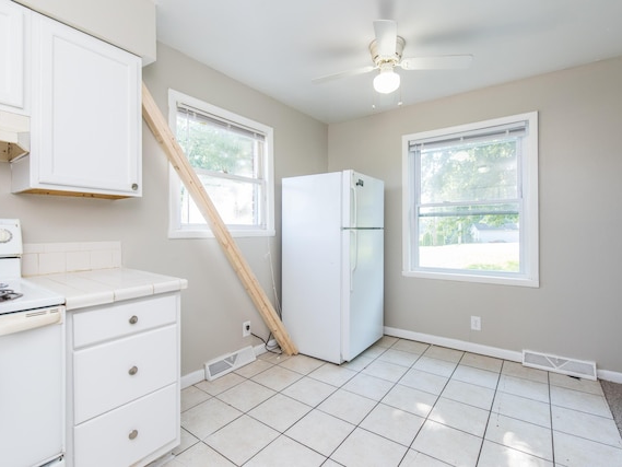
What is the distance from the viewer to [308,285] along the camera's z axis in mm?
2896

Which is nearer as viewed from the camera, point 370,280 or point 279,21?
point 279,21

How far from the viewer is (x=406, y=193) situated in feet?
10.9

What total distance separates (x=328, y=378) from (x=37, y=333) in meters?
1.92

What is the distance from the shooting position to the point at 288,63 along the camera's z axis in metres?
2.48

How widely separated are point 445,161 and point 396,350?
1.93 metres

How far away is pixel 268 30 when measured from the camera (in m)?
2.07

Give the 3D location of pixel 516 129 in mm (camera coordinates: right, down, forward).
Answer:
(1824, -920, 2793)

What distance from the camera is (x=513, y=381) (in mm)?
2420

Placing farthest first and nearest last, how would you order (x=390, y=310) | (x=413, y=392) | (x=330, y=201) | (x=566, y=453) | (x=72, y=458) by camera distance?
(x=390, y=310) → (x=330, y=201) → (x=413, y=392) → (x=566, y=453) → (x=72, y=458)

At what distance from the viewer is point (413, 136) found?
326cm

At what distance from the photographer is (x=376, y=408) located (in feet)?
6.77

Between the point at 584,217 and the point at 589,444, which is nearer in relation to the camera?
the point at 589,444

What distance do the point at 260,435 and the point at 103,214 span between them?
160 cm

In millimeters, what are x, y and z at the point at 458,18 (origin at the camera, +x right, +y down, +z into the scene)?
(903, -1316, 1926)

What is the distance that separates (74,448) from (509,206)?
337 centimetres

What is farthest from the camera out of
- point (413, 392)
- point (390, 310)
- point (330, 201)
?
point (390, 310)

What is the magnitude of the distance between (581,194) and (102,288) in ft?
10.8

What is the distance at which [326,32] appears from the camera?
6.81 feet

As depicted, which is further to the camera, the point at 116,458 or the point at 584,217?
the point at 584,217

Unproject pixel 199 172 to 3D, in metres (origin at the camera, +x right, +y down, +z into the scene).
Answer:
(-0.88, -0.48, 2.48)

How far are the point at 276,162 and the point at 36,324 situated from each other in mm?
2375

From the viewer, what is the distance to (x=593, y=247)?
2.46 meters
